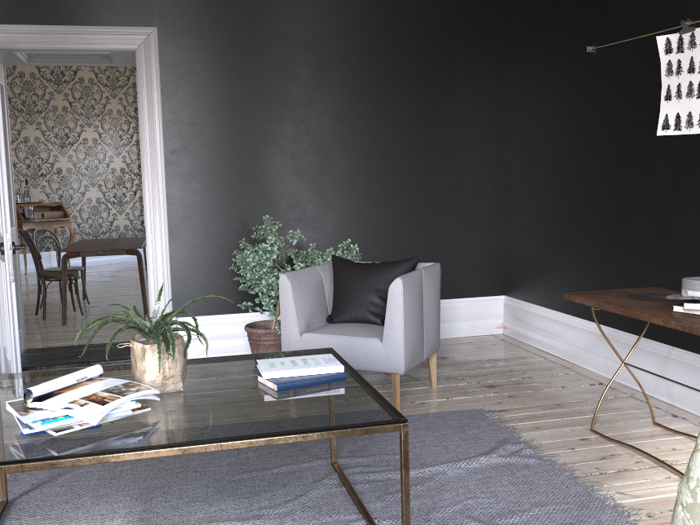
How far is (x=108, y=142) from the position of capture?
13568 mm

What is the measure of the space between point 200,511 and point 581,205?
3365 mm

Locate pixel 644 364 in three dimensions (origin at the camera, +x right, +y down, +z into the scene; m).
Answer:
(1.78, 0.62, 4.43)

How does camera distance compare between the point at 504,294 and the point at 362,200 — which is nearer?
the point at 362,200

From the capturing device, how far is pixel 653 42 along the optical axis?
13.8ft

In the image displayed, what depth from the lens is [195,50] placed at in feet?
17.9

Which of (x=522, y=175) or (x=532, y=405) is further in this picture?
(x=522, y=175)

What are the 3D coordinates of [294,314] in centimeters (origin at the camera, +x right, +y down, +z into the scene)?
(-32, 31, 425)

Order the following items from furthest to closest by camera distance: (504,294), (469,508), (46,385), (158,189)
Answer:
1. (504,294)
2. (158,189)
3. (469,508)
4. (46,385)

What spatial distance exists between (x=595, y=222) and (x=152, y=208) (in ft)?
10.5

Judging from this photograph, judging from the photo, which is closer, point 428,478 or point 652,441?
point 428,478

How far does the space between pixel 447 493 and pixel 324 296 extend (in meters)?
1.78

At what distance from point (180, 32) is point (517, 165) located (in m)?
2.85

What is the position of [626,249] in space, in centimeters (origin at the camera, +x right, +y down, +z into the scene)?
(173, -8, 457)

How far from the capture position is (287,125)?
5682 mm

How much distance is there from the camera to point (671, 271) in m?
4.17

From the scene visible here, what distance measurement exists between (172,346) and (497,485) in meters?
1.54

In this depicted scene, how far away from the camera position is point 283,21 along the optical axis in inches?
221

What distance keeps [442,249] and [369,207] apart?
73cm

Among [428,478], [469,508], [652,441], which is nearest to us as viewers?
[469,508]

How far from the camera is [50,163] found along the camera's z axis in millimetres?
12738

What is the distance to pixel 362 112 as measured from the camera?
5821mm

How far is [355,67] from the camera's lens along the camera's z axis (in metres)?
5.77
